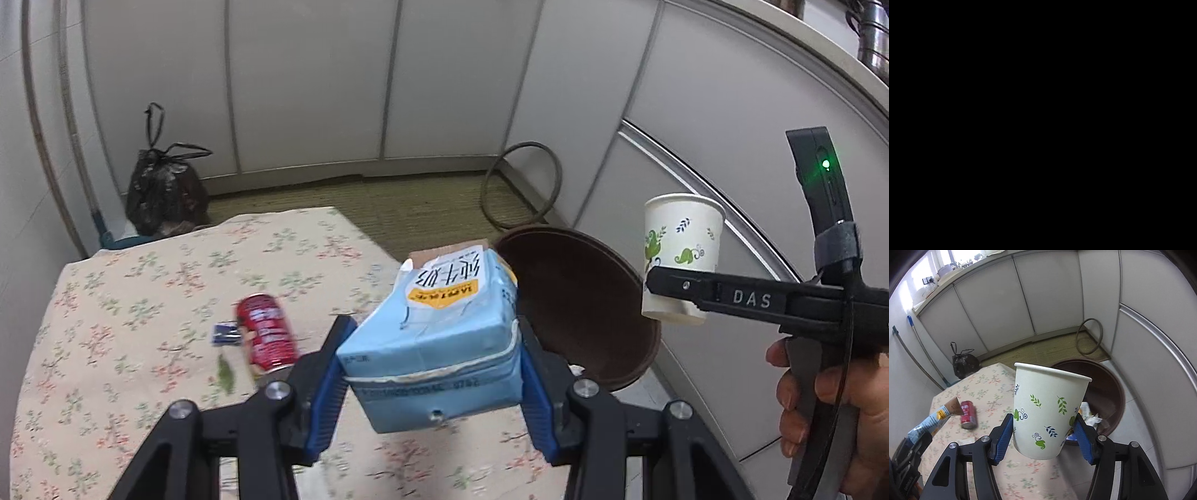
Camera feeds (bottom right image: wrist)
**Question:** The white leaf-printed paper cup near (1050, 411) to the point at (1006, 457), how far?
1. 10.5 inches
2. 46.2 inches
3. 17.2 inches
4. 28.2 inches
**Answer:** 1

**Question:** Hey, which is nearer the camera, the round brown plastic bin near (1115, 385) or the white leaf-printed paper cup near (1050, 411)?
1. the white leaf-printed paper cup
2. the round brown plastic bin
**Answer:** 1

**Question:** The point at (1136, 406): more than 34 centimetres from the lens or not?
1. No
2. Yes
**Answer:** 2

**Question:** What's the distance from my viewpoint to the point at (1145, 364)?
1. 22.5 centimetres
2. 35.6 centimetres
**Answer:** 2

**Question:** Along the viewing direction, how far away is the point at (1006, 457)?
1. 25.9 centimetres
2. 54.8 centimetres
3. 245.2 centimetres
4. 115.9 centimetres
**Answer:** 1

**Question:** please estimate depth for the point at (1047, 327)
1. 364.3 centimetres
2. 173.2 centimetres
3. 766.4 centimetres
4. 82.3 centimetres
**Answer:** 4

